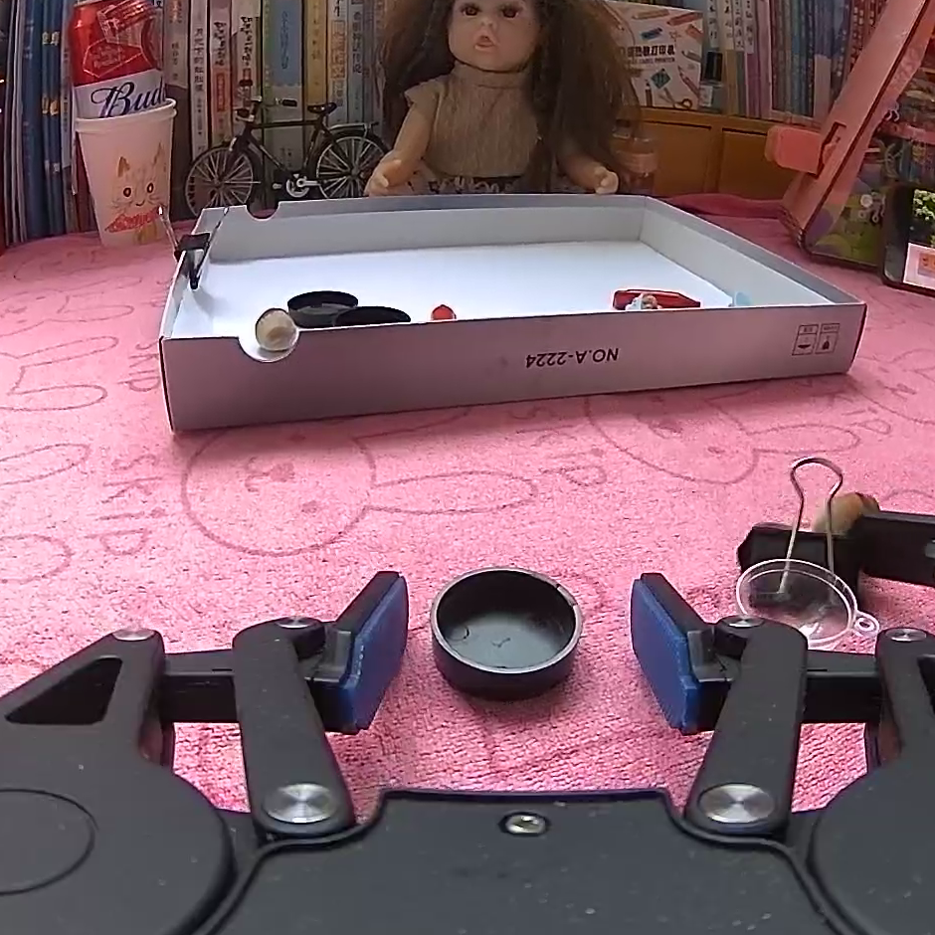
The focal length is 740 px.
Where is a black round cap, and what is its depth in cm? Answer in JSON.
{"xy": [504, 628], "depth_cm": 16.8}
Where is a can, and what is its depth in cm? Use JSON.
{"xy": [117, 36], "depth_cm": 39.3}
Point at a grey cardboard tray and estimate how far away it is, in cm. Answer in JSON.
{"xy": [526, 269], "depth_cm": 43.5}
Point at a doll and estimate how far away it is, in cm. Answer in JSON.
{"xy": [504, 72], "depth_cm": 49.6}
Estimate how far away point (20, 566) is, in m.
0.170
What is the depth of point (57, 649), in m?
0.147
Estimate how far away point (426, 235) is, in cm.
46.3
